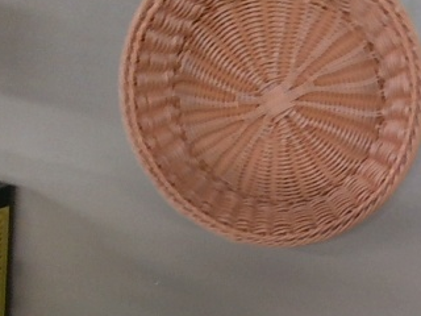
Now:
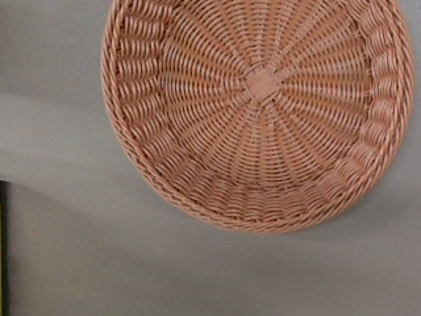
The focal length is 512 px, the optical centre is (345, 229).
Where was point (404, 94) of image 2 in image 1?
[416, 116]
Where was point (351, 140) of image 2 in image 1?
[362, 158]
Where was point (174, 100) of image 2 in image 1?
[188, 112]
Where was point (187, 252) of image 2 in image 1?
[193, 261]
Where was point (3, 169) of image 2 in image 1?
[12, 172]
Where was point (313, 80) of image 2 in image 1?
[327, 99]
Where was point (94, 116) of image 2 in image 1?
[107, 124]
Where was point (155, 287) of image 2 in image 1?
[160, 295]
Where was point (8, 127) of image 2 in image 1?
[20, 131]
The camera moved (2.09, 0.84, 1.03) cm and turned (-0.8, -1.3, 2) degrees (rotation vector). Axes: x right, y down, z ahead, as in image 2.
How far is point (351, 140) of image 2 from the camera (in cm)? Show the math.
Same point in image 1: (362, 158)
Lens distortion: small
Corrected for the turn = (362, 158) rotated by (0.8, 1.3, -2) degrees = (371, 150)
Parallax in x = 371 − 351 = 20 px
Pixels from centre = 371 − 345 = 26 px
Depth = (focal length × move right − pixels from centre × move ahead) ÷ parallax = (512 × 2.09 − 26 × 1.03) ÷ 20 = (1070.08 − 26.78) ÷ 20 = 1043.3 ÷ 20 = 52.2 cm
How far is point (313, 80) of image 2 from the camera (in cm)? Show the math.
Same point in image 1: (327, 99)
Lens distortion: small
Corrected for the turn = (327, 99) rotated by (0.8, 1.3, -2) degrees = (334, 92)
Parallax in x = 334 − 313 = 21 px
Pixels from centre = 334 − 345 = -11 px
Depth = (focal length × move right − pixels from centre × move ahead) ÷ parallax = (512 × 2.09 − (-11) × 1.03) ÷ 21 = (1070.08 − (-11.33)) ÷ 21 = 1081.41 ÷ 21 = 51.5 cm
